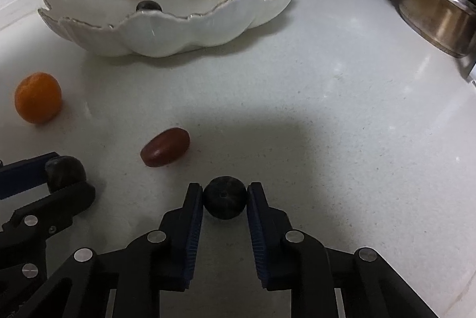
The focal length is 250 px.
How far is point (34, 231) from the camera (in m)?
0.074
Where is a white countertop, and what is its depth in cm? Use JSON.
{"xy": [360, 89], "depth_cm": 18.9}
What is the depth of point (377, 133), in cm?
16.1
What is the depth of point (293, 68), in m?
0.203
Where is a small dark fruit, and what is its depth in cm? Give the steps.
Pixel: (223, 197)
Edges: (225, 175), (225, 220)
Apparent span = 220 - 175 = 45 px
True span: about 2.2 cm
Depth = focal length * true span / apparent span = 250 * 2.2 / 45 = 12.2 cm
